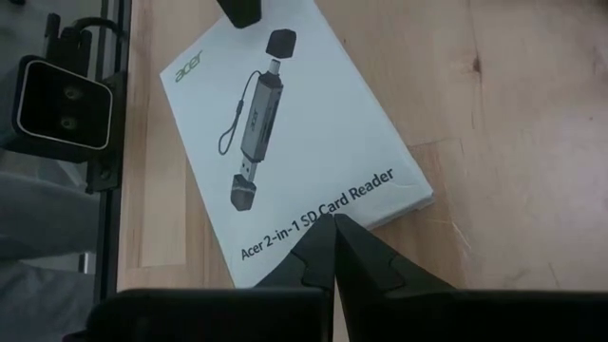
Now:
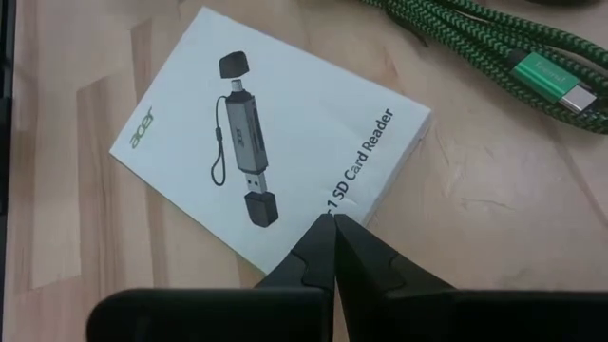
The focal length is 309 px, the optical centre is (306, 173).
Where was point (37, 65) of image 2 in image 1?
[157, 40]
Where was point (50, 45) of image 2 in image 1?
[171, 19]
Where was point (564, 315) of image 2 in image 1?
on the gripper
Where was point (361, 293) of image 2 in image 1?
on the gripper
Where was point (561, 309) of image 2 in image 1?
on the gripper
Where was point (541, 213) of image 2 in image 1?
out of view
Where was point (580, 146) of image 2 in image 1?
out of view
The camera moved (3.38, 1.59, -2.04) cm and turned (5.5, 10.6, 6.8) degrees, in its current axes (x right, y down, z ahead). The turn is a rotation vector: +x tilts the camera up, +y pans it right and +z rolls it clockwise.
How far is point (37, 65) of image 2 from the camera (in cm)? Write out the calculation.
Match in image 1: (157, 40)
Lens distortion: small
With the camera's turn undone = (157, 40) rotated by (-5.5, -10.6, -6.8) degrees = (71, 84)
Parallax in x = 71 - 37 = 34 px
Pixels from centre = 71 - 306 = -235 px
Depth = (focal length · move right - pixels from centre · move ahead) / parallax = (309 · 3.38 - (-235) · (-2.04)) / 34 = (1044.42 - 479.4) / 34 = 565.02 / 34 = 16.6 cm
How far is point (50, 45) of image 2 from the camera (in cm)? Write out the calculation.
Match in image 1: (171, 19)
Lens distortion: small
With the camera's turn undone = (171, 19) rotated by (-5.5, -10.6, -6.8) degrees = (86, 61)
Parallax in x = 86 - 50 = 36 px
Pixels from centre = 86 - 306 = -220 px
Depth = (focal length · move right - pixels from centre · move ahead) / parallax = (309 · 3.38 - (-220) · (-2.04)) / 36 = (1044.42 - 448.8) / 36 = 595.62 / 36 = 16.5 cm
